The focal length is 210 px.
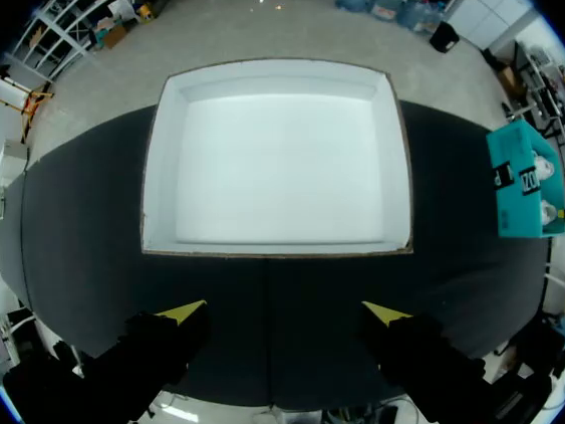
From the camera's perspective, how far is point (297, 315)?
340 millimetres

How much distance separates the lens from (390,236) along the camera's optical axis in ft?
1.01

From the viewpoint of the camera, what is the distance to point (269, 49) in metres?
0.44

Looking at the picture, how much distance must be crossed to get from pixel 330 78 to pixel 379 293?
395 mm

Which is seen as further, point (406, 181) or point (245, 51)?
point (245, 51)

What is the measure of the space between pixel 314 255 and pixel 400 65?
1.819 feet

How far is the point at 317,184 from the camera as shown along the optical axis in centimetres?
35.4

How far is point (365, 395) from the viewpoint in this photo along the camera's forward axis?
1.055ft

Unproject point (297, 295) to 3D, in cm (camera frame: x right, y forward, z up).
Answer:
(2.6, 34.2, -14.3)

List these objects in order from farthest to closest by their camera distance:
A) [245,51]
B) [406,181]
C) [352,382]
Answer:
1. [245,51]
2. [352,382]
3. [406,181]

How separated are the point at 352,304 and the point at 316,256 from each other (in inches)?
6.43

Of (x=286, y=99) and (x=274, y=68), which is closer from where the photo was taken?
(x=274, y=68)

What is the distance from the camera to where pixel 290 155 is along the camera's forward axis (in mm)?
359

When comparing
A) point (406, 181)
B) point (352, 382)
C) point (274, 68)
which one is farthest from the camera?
point (352, 382)

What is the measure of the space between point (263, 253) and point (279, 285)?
11.2 centimetres

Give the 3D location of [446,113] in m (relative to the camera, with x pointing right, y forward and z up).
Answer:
(0.398, 0.363, 0.252)

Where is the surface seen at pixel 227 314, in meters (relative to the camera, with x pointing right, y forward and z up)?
(-0.101, 0.342, -0.184)

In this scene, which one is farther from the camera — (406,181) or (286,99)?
(286,99)

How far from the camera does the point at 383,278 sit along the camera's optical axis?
0.34m

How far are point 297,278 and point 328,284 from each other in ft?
0.18

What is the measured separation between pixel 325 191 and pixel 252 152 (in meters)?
0.14

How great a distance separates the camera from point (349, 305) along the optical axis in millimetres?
339

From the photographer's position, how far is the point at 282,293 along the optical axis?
34.3 cm
